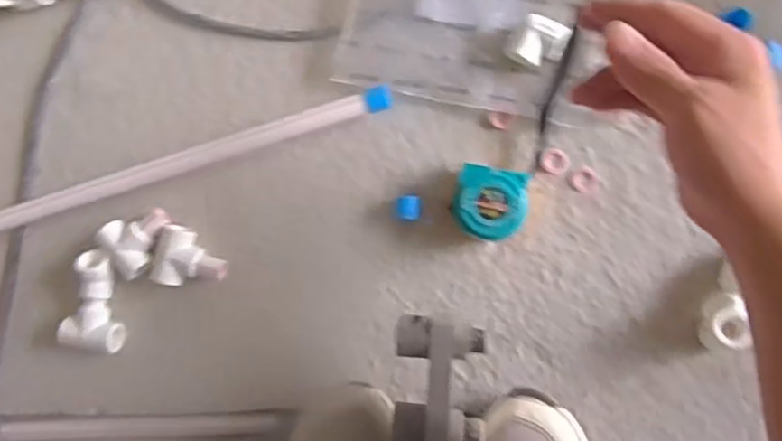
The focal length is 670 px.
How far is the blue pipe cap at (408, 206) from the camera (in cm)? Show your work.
Edge pixels: (408, 194), (408, 221)
Actual span ~ 2.4 cm
Apparent span = 221 - 194 = 27 px
Depth = focal length * actual span / apparent span = 670 * 2.4 / 27 = 59.6 cm
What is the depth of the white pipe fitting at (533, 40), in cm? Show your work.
Edge pixels: (511, 31), (561, 55)
Actual span ~ 4.9 cm
Apparent span = sqrt((561 - 511)**2 + (55 - 31)**2) = 55 px
Depth = focal length * actual span / apparent span = 670 * 4.9 / 55 = 59.7 cm
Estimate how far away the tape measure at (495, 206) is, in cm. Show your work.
Edge pixels: (451, 201), (528, 201)
Actual span ~ 6.7 cm
Apparent span = 528 - 451 = 77 px
Depth = focal length * actual span / apparent span = 670 * 6.7 / 77 = 58.3 cm
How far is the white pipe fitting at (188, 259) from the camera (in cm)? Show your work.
Edge pixels: (151, 265), (228, 265)
Actual span ~ 7.4 cm
Apparent span = 228 - 151 = 77 px
Depth = focal length * actual span / apparent span = 670 * 7.4 / 77 = 64.4 cm
